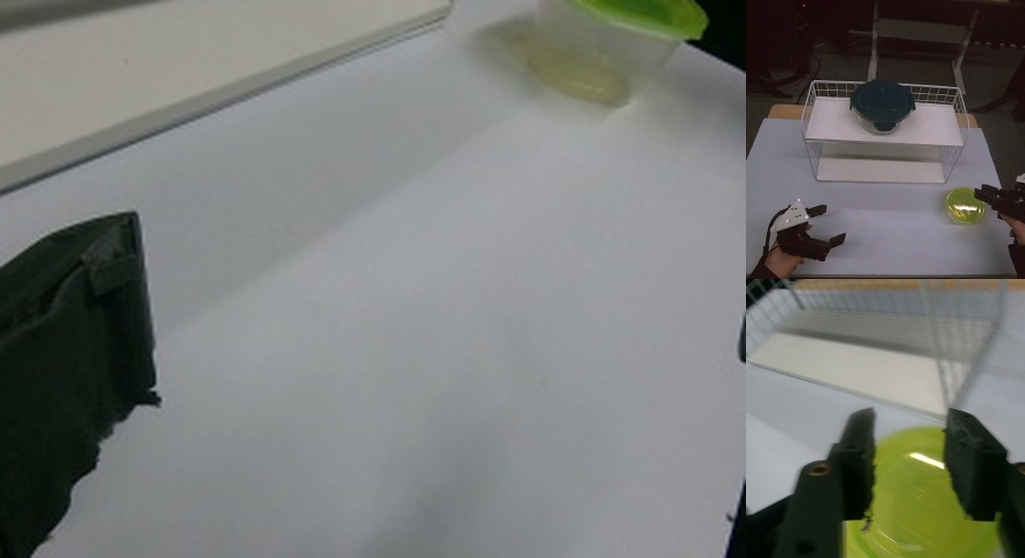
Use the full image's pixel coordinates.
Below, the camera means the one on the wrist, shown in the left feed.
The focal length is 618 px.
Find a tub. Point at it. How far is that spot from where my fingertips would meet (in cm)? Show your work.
Where the fingertips would meet: at (441, 258), depth: about 11.4 cm
Tub: at (616, 18), depth: about 33.5 cm
Ahead = object depth - fingertip depth = 33.5 - 11.4 = 22.1 cm
Right of the fingertips: about 11.5 cm
Down from the fingertips: about -11.7 cm
Distance = sqrt(ahead^2 + right^2 + down^2) = sqrt(22.1^2 + 11.5^2 + (-11.7)^2) = 27.5 cm
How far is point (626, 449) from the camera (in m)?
0.201
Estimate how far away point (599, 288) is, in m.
0.258
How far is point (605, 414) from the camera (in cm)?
20.9
